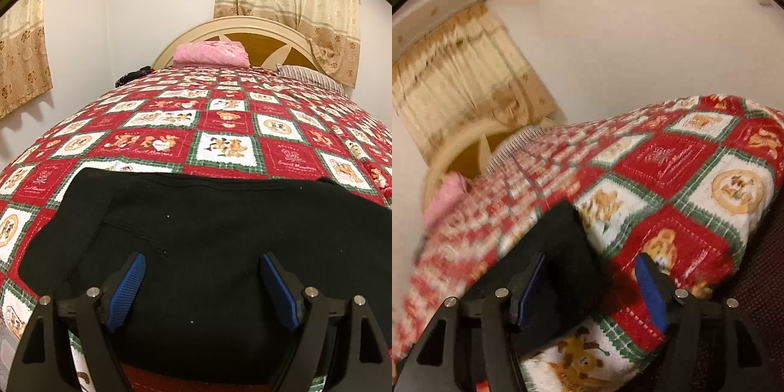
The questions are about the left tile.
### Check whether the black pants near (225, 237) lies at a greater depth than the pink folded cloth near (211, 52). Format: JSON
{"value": false}

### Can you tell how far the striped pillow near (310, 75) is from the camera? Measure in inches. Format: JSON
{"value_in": 41.2}

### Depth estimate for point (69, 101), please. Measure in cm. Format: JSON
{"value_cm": 112.4}

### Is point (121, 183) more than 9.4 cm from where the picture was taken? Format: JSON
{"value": true}

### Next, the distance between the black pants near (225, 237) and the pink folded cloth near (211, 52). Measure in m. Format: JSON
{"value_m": 1.431}

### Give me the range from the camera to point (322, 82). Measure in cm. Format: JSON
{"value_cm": 101.3}

